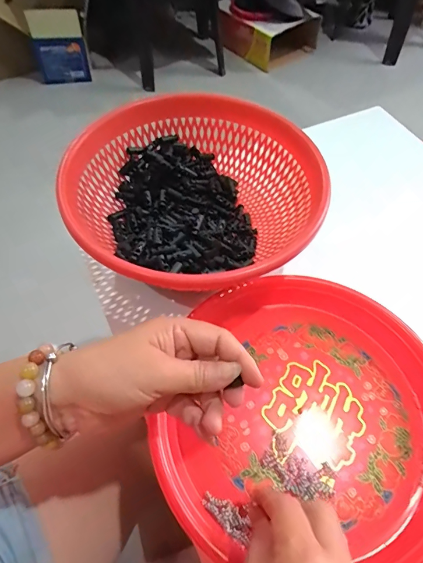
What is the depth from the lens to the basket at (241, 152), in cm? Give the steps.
Edge pixels: (55, 191), (330, 191)
Real size across the view ≈ 29.5 cm
Size in the image = 330 - 55 = 275 px
Focal length ≈ 370 px
Depth = focal length * real size / size in the image = 370 * 29.5 / 275 = 39.7 cm
